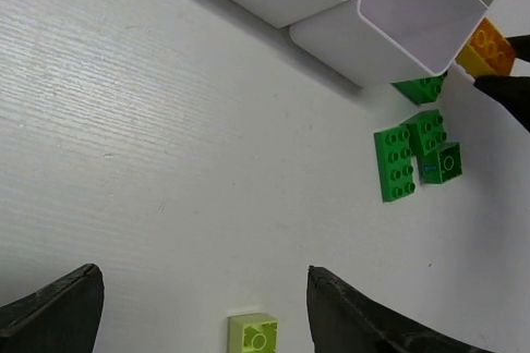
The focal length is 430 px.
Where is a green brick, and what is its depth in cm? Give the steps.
Pixel: (393, 146)
Edges: (391, 128), (399, 199)
Size in pixels = √((399 - 391)² + (199 - 128)²) = 71 px
Physical size ≈ 6.3 cm
Distance from the camera = focal length × physical size / size in pixels = 430 × 6.3 / 71 = 38.2 cm
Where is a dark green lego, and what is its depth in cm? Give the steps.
Pixel: (441, 166)
Edges: (419, 165), (460, 161)
Size in pixels = √((460 - 419)² + (165 - 161)²) = 41 px
Physical size ≈ 4.0 cm
Distance from the camera = focal length × physical size / size in pixels = 430 × 4.0 / 41 = 42.0 cm
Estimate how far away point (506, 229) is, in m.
0.486
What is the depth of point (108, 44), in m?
0.267
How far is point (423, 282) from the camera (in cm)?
43.1
